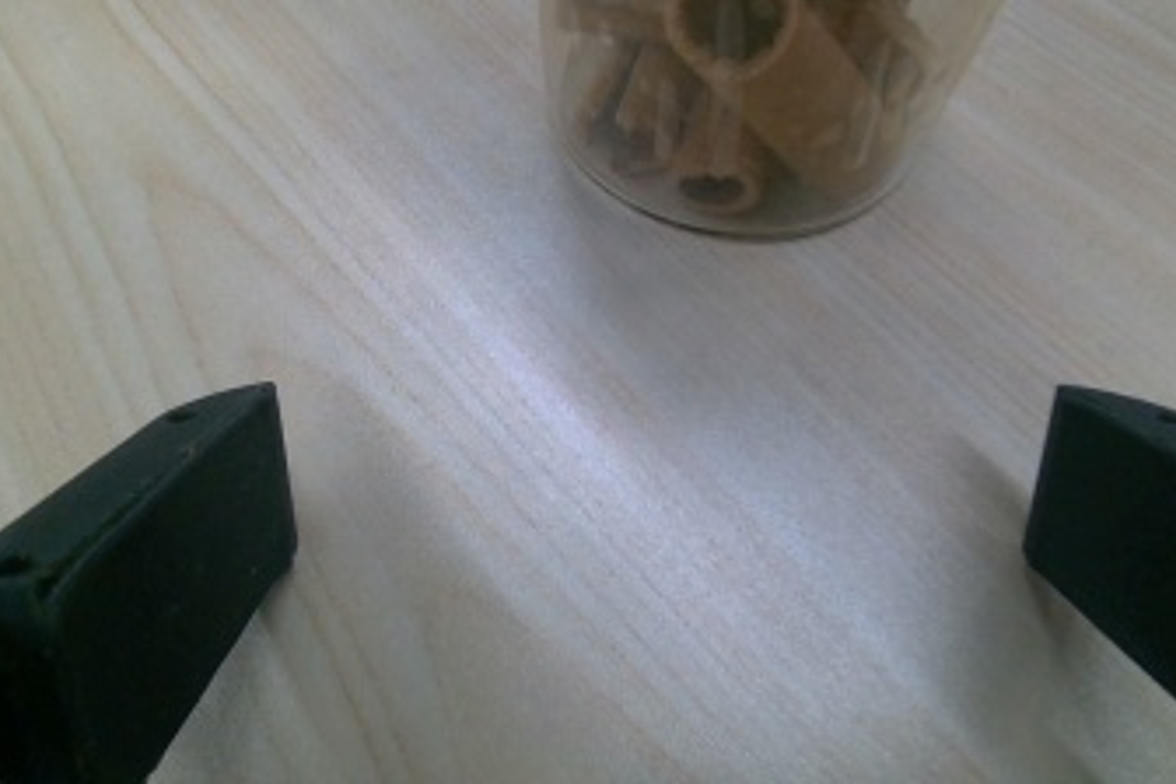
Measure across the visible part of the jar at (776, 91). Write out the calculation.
Real size ~ 5.8 cm
Endpoints: (547, 91), (946, 91)
Size in the image = 946 - 547 = 399 px
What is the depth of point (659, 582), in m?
0.09
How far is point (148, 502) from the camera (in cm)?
6.1
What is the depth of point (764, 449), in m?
0.10
